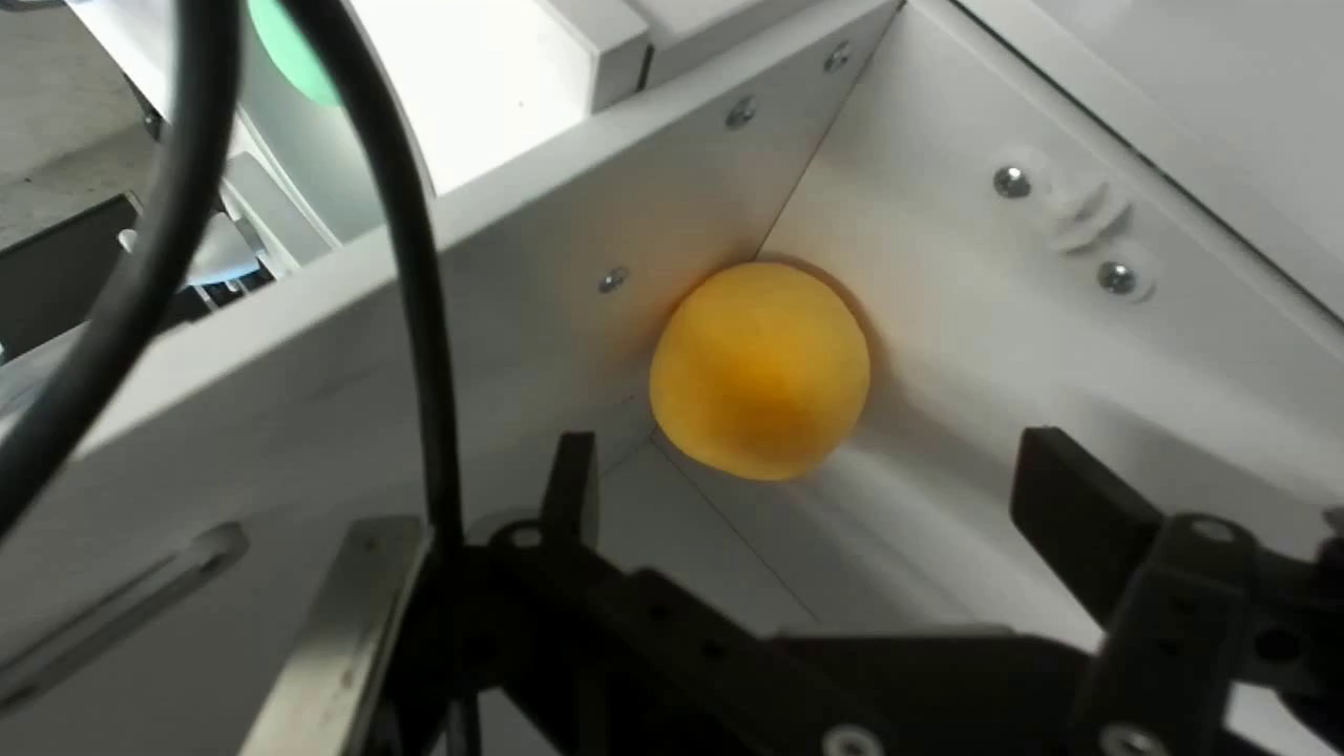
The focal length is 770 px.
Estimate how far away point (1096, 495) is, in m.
0.13
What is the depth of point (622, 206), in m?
0.15
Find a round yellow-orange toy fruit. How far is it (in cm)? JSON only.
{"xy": [759, 370], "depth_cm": 22.1}
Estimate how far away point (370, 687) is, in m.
0.09
